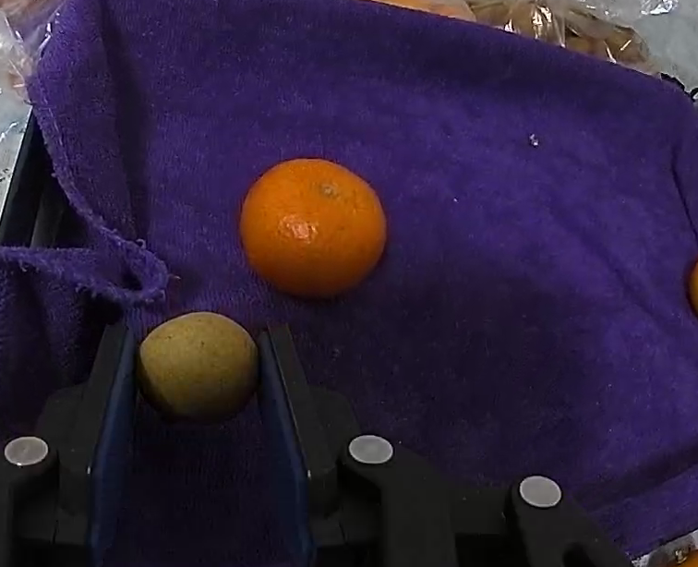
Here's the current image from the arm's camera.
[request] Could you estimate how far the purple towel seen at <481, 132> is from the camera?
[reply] 24.2cm.
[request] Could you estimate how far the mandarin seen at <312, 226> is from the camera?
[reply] 14.4cm.
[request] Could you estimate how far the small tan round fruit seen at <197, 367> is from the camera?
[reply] 10.4cm.
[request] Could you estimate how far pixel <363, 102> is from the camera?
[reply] 22.4cm.
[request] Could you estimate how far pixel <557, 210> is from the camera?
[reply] 22.7cm.
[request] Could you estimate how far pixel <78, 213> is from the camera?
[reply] 12.7cm.
